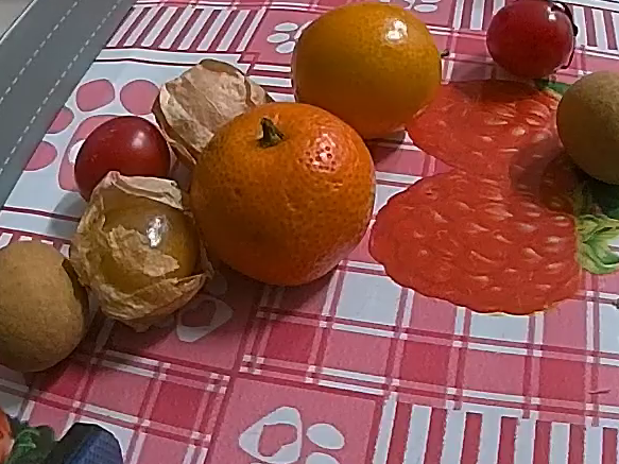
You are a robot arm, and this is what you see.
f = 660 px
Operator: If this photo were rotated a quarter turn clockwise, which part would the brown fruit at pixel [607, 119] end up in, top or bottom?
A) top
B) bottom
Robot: B)
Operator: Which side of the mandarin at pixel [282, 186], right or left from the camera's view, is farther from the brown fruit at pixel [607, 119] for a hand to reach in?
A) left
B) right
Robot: A)
